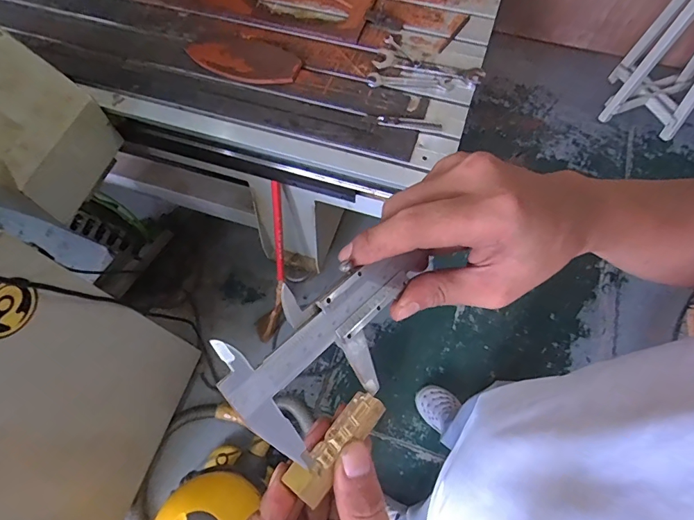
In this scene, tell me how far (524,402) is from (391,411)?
101.9 centimetres

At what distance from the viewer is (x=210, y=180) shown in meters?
1.41

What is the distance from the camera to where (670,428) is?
24.8 cm

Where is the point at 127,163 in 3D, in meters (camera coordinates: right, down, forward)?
(-0.742, -0.327, 1.426)

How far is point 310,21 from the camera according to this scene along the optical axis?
1.03 meters

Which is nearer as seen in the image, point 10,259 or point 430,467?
point 10,259

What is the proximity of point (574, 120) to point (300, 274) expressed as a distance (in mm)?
1380

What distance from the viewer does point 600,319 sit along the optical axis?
1442 millimetres

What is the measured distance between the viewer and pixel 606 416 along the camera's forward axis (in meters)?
0.30

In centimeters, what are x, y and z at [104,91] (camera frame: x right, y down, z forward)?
(-54.7, -38.0, 95.2)

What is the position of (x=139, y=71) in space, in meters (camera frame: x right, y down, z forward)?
(-0.497, -0.450, 1.008)

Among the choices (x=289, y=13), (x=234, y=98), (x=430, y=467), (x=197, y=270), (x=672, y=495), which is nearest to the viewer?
(x=672, y=495)

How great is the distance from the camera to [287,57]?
0.98 meters

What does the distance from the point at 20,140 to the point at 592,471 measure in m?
1.03

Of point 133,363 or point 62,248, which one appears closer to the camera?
point 133,363

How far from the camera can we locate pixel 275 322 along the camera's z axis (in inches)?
57.90

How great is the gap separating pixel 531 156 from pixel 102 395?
1732 mm

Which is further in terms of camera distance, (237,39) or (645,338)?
(645,338)

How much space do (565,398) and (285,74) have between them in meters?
0.88

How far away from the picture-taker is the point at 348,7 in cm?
106.8

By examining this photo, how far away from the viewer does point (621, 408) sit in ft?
0.97

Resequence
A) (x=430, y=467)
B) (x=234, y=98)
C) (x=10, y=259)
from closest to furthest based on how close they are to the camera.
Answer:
(x=10, y=259), (x=234, y=98), (x=430, y=467)

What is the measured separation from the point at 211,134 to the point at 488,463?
2.847 ft
